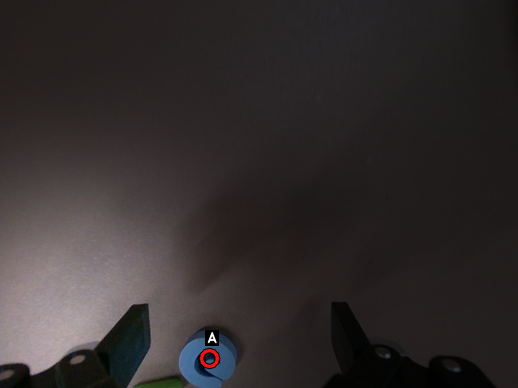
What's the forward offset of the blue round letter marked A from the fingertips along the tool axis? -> About 1.0 cm, forward only.
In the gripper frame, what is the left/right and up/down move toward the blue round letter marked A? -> 1.9 cm left and 3.5 cm down.
